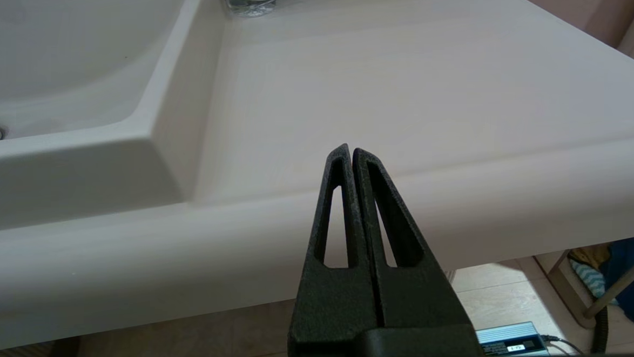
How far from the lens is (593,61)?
11.36 inches

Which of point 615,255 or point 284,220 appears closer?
point 284,220

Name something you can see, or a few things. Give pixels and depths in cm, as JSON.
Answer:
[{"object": "counter", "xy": [413, 75], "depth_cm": 30.4}]

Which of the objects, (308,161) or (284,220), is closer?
(284,220)

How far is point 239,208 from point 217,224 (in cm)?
1.5

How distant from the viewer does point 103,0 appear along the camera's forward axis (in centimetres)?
41.8

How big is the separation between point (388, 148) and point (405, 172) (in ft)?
0.087

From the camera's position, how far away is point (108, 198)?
0.685 ft

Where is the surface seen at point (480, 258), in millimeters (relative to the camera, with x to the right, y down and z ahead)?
(107, 52, 222)

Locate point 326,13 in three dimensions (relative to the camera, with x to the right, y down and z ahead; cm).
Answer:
(1.2, -20.0, 41.6)

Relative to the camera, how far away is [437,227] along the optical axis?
0.203m

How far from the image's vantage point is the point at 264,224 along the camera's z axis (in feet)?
0.655

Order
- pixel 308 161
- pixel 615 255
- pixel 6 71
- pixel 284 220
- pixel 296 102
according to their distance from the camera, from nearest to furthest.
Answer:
pixel 284 220
pixel 308 161
pixel 296 102
pixel 6 71
pixel 615 255

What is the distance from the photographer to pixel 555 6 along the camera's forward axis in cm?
57.7

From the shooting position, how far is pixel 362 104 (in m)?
0.281

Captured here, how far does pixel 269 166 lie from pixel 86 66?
35.2cm

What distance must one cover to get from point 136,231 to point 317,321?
0.552 ft

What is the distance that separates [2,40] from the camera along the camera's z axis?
1.412 ft
